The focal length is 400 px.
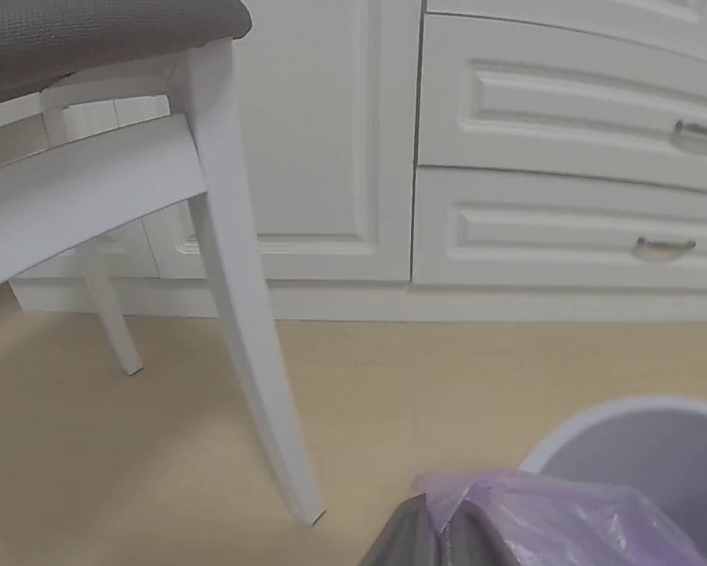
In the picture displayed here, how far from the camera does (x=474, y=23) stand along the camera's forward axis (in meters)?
0.392

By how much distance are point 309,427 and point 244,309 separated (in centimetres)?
30.0

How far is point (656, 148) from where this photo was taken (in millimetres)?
428

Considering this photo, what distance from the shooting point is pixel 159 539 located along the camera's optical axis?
1.213 ft

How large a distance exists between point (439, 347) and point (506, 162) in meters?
0.288

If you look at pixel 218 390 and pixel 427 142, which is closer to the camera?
pixel 427 142

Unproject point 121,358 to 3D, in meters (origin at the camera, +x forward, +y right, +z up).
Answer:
(0.568, -0.348, -0.108)

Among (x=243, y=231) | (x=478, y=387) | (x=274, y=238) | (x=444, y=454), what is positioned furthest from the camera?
(x=274, y=238)

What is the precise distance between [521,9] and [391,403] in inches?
19.94

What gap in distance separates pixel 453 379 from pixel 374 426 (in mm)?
134

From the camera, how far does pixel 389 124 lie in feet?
1.555

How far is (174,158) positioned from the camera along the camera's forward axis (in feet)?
0.581

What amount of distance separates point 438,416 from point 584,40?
0.497m

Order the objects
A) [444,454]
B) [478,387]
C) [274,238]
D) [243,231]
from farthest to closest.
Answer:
[274,238], [478,387], [444,454], [243,231]

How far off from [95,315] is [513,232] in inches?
29.41

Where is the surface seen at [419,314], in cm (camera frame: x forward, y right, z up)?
(63.5, 10.5, -5.0)

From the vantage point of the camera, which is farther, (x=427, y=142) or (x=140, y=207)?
(x=427, y=142)

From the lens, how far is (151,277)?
2.104 ft

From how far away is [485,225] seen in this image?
1.748ft

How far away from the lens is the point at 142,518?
39.0 centimetres

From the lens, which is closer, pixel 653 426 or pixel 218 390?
pixel 653 426

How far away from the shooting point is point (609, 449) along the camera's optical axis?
194 millimetres

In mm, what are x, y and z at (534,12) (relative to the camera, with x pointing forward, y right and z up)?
(376, 192, 313)
